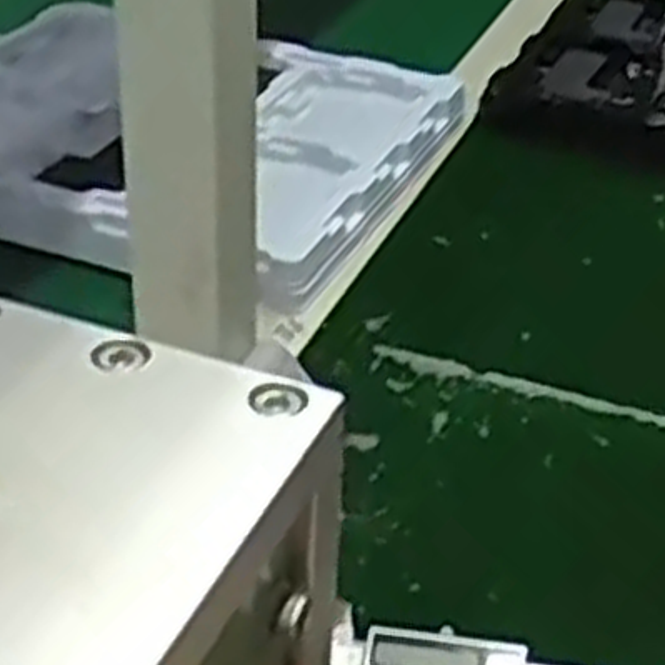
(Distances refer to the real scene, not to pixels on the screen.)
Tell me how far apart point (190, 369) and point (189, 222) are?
288mm

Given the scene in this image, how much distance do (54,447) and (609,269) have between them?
22.25 inches

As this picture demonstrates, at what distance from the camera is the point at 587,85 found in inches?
35.23

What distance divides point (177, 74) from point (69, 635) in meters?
0.329

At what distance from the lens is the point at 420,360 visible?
636 mm

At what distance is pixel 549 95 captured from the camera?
2.895 feet

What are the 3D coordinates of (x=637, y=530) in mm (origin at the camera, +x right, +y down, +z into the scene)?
(137, 89, 553)

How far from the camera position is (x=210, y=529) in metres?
0.190

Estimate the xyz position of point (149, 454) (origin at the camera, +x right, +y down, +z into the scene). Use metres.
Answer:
(-0.029, 0.020, 0.204)

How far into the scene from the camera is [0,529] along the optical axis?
18.8 cm

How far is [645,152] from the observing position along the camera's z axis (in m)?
0.832

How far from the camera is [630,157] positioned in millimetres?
828

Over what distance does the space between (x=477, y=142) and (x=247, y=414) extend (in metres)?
0.639

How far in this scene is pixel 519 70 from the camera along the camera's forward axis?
90.3 cm

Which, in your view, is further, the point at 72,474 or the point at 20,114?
the point at 20,114

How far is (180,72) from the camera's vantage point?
469 millimetres

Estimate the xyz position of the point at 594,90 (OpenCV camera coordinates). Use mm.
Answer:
(187, -173, 893)

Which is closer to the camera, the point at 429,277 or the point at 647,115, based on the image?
the point at 429,277

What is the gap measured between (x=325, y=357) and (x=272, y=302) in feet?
0.139

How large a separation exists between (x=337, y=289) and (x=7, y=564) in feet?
1.671

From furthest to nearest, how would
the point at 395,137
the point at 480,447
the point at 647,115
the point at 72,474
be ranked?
the point at 647,115, the point at 395,137, the point at 480,447, the point at 72,474

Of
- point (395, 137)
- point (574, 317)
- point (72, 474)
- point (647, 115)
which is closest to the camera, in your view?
point (72, 474)

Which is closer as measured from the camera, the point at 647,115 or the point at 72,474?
the point at 72,474
